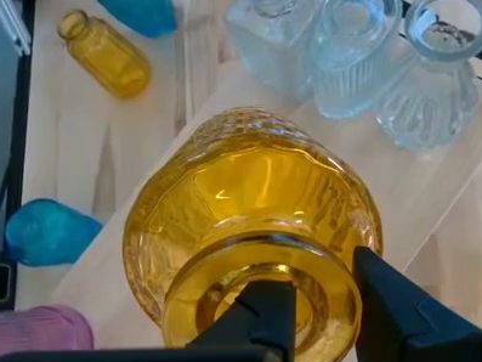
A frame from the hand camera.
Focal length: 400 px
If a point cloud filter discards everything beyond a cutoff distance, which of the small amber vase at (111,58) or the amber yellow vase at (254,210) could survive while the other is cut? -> the amber yellow vase
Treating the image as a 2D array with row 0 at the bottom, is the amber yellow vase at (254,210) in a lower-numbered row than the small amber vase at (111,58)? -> yes
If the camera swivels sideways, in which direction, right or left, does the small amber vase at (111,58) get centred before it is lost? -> left
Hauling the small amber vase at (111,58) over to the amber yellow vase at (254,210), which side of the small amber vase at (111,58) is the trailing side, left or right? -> left
